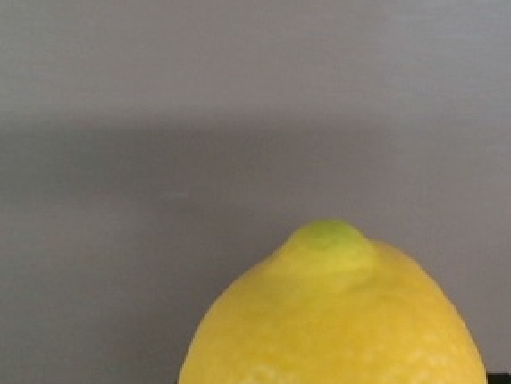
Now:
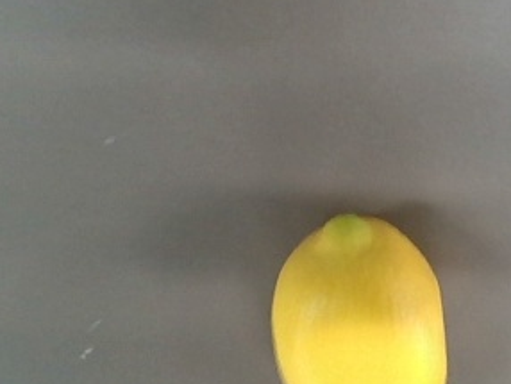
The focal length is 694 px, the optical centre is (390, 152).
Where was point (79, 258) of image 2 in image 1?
[129, 331]
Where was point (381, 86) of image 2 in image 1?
[450, 123]
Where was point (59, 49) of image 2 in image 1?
[118, 103]
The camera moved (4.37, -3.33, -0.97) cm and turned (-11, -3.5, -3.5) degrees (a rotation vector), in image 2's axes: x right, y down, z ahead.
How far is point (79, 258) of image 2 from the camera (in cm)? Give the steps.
Match in image 1: (129, 331)
Lens distortion: small
Corrected for the turn = (129, 331) rotated by (11, 3.5, 3.5) degrees = (177, 178)
Shift in x = 177 - 79 = 98 px
Pixels from centre = 177 - 390 = -213 px
Depth = (focal length * move right - pixels from centre * move ahead) / shift = (694 * 4.37 - (-213) * (-0.97)) / 98 = (3032.78 - 206.61) / 98 = 2826.17 / 98 = 28.8 cm
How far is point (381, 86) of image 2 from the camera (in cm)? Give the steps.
Match in image 1: (450, 123)
Lens distortion: small
Corrected for the turn = (450, 123) rotated by (11, 3.5, 3.5) degrees = (501, -9)
Shift in x = 501 - 381 = 120 px
Pixels from centre = 501 - 390 = 111 px
Depth = (focal length * move right - pixels from centre * move ahead) / shift = (694 * 4.37 - 111 * (-0.97)) / 120 = (3032.78 - (-107.67)) / 120 = 3140.45 / 120 = 26.2 cm
